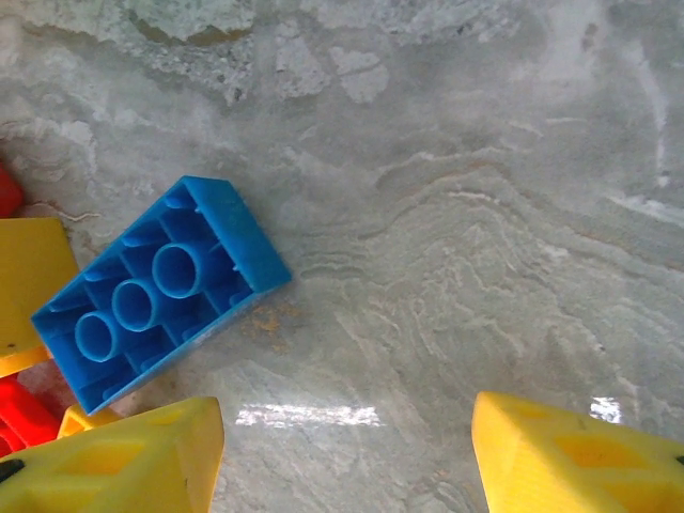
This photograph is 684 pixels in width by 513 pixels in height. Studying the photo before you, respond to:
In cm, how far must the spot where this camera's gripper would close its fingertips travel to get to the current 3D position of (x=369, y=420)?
2.3

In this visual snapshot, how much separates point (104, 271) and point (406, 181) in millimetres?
82

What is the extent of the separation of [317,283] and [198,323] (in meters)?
0.03

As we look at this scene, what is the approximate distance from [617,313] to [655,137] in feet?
0.13

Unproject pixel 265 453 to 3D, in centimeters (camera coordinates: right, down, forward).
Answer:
(-2.3, 5.9, 12.4)

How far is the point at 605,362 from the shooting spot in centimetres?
9.5

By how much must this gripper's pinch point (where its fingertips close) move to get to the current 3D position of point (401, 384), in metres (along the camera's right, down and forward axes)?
(0.014, -0.002, 0.016)

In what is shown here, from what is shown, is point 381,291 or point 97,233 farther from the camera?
point 97,233

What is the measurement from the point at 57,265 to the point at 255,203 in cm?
6.9

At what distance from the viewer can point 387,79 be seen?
0.331ft

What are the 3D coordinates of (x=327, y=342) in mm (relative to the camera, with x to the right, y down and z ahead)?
(-4, 23, 114)

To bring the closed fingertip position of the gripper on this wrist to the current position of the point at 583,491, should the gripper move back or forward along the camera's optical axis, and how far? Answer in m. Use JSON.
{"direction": "back", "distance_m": 0.038}

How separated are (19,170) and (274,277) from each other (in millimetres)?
104

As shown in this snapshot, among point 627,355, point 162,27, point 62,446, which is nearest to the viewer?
point 62,446

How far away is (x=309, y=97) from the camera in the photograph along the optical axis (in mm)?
107

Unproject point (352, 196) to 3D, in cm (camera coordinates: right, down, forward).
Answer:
(0.2, -1.6, 10.7)

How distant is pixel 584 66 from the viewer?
0.09 meters

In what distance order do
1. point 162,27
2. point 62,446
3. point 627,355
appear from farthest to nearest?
1. point 162,27
2. point 627,355
3. point 62,446

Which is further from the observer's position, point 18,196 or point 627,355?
point 18,196

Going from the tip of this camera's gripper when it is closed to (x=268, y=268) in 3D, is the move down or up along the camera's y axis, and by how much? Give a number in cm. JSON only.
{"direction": "up", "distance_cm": 3.3}

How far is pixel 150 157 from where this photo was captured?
0.12 metres

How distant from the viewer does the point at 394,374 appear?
0.359 ft

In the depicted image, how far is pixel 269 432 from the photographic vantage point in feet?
0.40

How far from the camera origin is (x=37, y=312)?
4.37 inches

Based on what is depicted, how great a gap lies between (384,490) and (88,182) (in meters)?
0.13

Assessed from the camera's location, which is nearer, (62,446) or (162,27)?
(62,446)

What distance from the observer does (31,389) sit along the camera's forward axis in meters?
0.15
